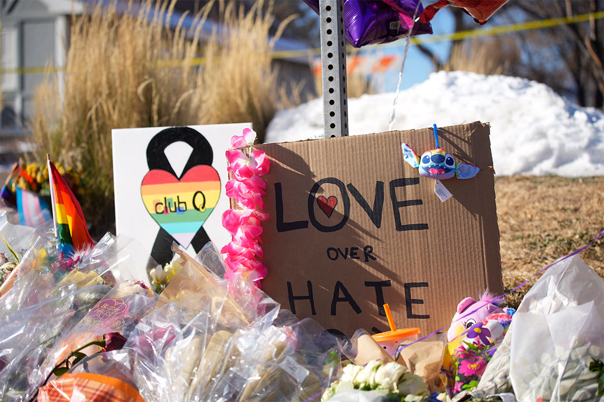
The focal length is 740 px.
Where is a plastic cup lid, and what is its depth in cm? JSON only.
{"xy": [396, 334], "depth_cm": 142.5}
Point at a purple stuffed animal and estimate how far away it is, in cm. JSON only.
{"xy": [478, 316], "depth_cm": 142.1}
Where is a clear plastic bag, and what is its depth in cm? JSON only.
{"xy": [99, 325], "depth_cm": 141.1}
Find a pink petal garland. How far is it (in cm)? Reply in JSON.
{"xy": [246, 210], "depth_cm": 155.5}
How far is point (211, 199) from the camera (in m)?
1.881
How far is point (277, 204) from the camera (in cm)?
157.0
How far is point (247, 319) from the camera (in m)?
1.390
